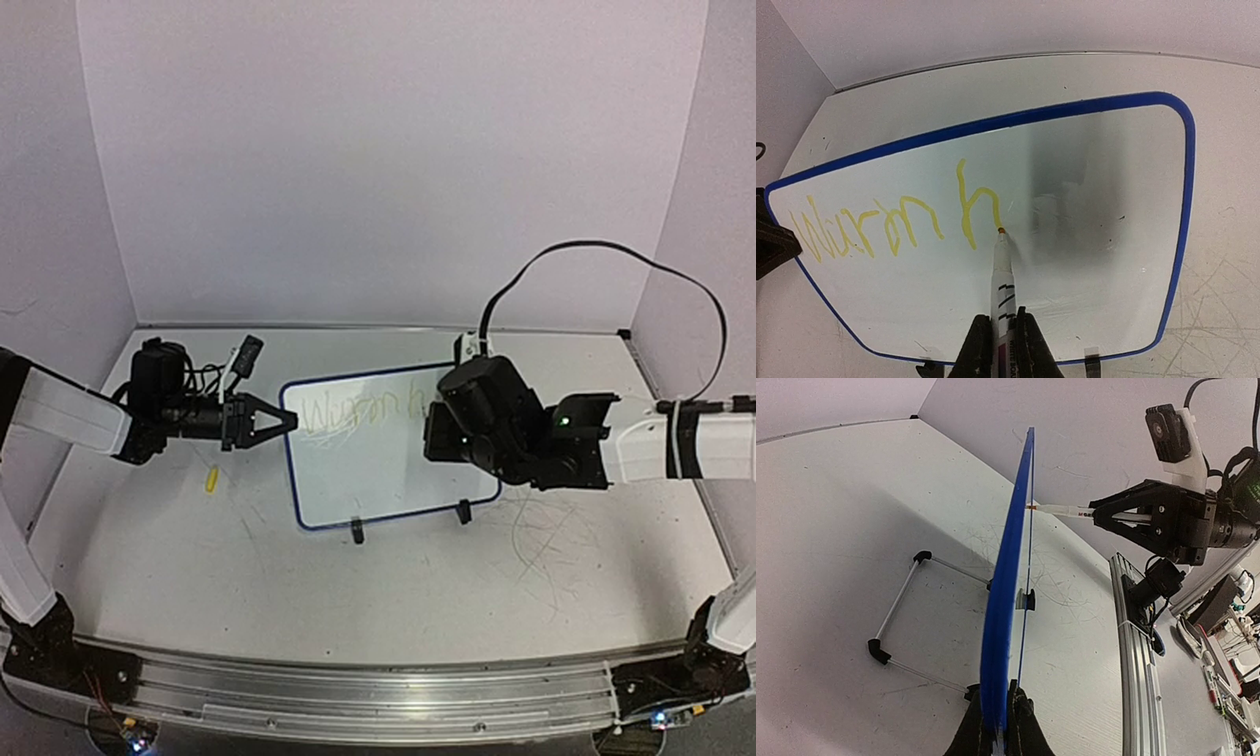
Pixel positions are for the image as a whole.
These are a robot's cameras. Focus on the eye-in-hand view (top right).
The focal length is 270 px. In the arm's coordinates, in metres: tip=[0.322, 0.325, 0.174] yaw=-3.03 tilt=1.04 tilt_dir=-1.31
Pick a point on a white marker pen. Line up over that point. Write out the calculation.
White marker pen: pixel (1002, 276)
Where the gripper would land: (1040, 330)
Offset right in the image ~ -0.005 m
Offset up in the image ~ 0.022 m
Image right, in the arm's axes = (cos(yaw), sin(yaw)) = (cos(-3.03), sin(-3.03)) = (-0.994, -0.111)
Image up, in the arm's axes = (-sin(yaw), cos(yaw)) = (0.111, -0.994)
Move = offset right * image right + offset up * image up = -0.005 * (-0.994, -0.111) + 0.022 * (0.111, -0.994) = (0.007, -0.021) m
New position = tip + move = (0.322, 0.325) + (0.007, -0.021) = (0.329, 0.304) m
Length of the move = sqrt(0.007**2 + (-0.021)**2) = 0.022 m
Lined up to begin with (within 0.02 m)? 0.022 >= 0.02, so no
